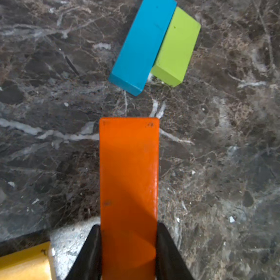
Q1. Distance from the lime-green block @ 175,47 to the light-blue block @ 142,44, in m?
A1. roughly 0.034 metres

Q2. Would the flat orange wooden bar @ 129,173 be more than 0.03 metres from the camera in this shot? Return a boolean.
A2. true

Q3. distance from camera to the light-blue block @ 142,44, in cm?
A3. roughly 13.8 centimetres

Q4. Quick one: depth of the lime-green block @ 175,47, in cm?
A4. roughly 15.2 centimetres

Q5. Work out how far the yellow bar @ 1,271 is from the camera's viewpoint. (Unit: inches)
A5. roughly 3.6 inches

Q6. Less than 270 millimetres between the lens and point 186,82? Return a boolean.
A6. true

